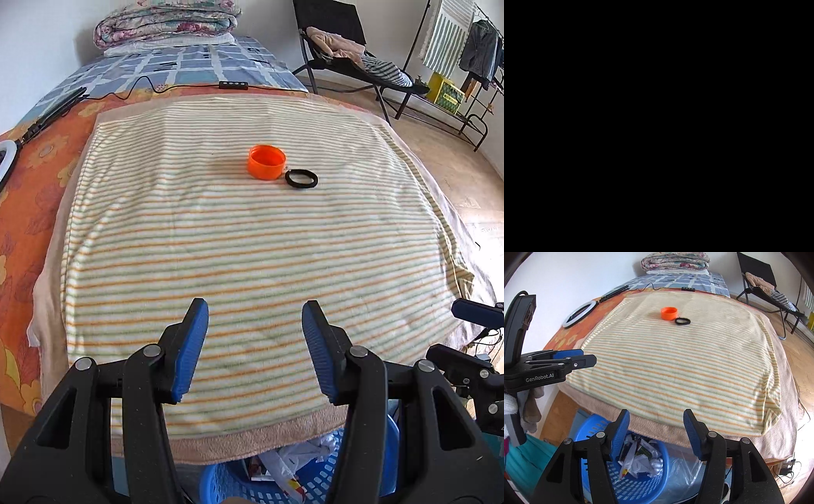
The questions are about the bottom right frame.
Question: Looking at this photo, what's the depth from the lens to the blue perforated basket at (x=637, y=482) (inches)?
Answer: The camera sees the blue perforated basket at (x=637, y=482) at a depth of 11.6 in.

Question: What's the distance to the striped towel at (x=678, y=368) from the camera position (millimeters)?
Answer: The camera is separated from the striped towel at (x=678, y=368) by 217 mm.

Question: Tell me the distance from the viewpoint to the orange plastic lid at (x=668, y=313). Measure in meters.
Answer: Seen from the camera, the orange plastic lid at (x=668, y=313) lies at a depth of 0.275 m.

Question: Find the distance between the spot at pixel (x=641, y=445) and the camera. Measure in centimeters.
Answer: The estimated depth of the spot at pixel (x=641, y=445) from the camera is 38.6 cm.

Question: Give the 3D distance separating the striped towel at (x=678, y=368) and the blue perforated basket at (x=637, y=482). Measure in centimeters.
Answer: Going straight from the striped towel at (x=678, y=368) to the blue perforated basket at (x=637, y=482) covers 39.4 cm.

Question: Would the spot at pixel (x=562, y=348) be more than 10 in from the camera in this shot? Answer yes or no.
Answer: yes

